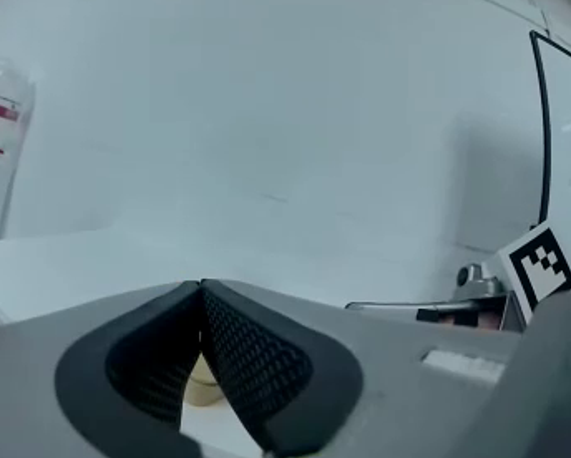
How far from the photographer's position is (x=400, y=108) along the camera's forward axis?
0.85 metres

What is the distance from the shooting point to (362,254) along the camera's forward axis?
0.89m

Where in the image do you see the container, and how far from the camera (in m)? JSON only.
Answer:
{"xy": [203, 382], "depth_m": 0.325}

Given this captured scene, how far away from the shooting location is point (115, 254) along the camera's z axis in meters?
0.66

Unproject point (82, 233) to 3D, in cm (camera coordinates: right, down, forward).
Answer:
(-66.5, 5.5, 68.4)

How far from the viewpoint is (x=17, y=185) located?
81.1 cm

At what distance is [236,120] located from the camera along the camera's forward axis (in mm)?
819

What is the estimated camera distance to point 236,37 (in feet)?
2.56

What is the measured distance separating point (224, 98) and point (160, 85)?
287mm

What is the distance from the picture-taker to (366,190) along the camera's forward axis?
0.87m

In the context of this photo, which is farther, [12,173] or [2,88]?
[12,173]

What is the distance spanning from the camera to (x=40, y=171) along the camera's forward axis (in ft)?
2.66

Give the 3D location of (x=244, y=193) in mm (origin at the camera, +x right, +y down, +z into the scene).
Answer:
(-134, -118, 849)

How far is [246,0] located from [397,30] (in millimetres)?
630

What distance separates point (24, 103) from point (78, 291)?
118.6 cm

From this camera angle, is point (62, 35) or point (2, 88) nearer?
point (2, 88)

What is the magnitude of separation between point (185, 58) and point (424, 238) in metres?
1.11
